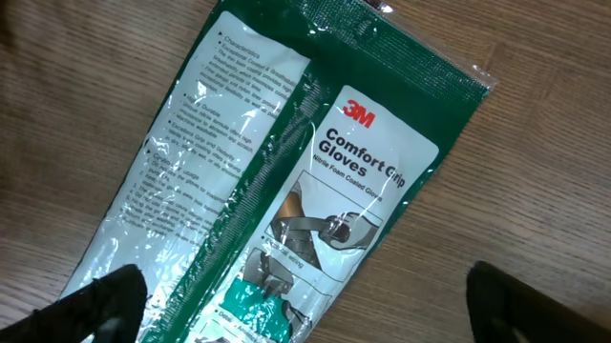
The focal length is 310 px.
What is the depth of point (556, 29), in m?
0.164
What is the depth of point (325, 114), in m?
0.152
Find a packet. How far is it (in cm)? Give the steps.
Location: (317, 110)
Opposite edges: (161, 106), (371, 250)
Span in the image = √((371 − 161)² + (250 − 106)²) = 255 px
Physical span ≈ 12.9 cm
Distance from the camera = focal length × physical span ÷ span in the image = 310 × 12.9 ÷ 255 = 15.7 cm
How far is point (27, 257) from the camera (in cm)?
17.5
